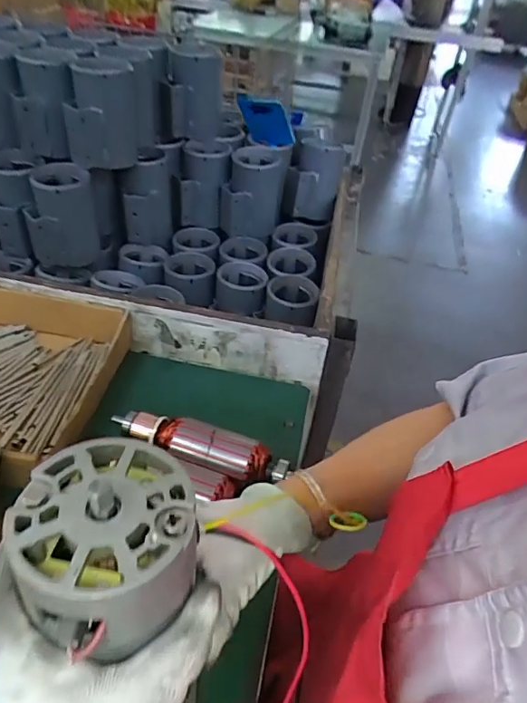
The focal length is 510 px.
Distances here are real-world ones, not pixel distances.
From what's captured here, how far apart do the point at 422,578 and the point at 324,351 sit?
387 mm

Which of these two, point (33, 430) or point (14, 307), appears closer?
point (33, 430)

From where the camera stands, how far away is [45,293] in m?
0.644

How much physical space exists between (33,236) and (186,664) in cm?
69.5

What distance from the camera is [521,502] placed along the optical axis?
9.73 inches

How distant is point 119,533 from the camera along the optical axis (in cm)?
21.7

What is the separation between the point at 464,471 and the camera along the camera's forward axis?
10.94 inches

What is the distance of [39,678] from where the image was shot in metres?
0.211

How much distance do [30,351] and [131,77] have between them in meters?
0.400

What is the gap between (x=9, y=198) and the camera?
2.405ft

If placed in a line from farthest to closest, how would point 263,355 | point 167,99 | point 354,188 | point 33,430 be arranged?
point 354,188 > point 167,99 > point 263,355 > point 33,430

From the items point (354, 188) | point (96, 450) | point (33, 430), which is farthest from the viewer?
point (354, 188)

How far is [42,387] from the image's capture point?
1.953 feet

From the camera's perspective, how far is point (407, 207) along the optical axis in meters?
2.700

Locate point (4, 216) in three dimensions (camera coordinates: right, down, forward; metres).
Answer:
(-0.378, -0.198, 0.750)

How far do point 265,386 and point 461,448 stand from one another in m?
0.372

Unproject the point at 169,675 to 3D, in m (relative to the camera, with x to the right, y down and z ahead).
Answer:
(-0.041, 0.142, 0.222)

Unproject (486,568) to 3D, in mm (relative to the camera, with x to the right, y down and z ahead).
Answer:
(107, 104, 245)

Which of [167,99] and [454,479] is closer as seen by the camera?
[454,479]

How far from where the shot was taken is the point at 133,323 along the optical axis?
65.9 centimetres

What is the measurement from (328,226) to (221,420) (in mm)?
448

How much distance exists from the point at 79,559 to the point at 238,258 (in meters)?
0.669

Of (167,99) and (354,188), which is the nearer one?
(167,99)
